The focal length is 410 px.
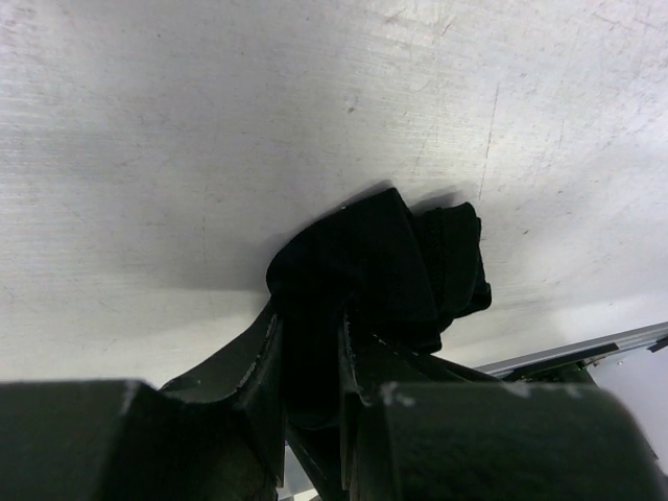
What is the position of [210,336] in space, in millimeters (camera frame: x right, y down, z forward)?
(-49, 33, 165)

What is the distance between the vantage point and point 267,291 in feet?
0.495

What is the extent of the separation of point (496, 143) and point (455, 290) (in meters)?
0.053

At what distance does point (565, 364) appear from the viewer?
510mm

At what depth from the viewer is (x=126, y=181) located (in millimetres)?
93

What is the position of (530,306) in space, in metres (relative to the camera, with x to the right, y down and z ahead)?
(0.134, 0.034, 0.275)

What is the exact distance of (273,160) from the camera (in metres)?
0.102

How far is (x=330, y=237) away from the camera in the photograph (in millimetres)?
127

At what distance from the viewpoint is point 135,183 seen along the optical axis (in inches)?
3.70

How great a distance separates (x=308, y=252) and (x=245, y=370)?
0.176ft

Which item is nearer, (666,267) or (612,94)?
(612,94)

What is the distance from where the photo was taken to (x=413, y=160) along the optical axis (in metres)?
0.118

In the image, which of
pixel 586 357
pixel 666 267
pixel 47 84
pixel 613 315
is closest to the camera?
pixel 47 84

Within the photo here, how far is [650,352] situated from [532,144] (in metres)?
0.781

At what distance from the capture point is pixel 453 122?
111mm

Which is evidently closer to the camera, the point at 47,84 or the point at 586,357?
the point at 47,84

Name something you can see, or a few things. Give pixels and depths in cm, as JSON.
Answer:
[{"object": "underwear", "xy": [376, 262], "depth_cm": 13.3}]

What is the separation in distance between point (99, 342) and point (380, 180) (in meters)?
0.111
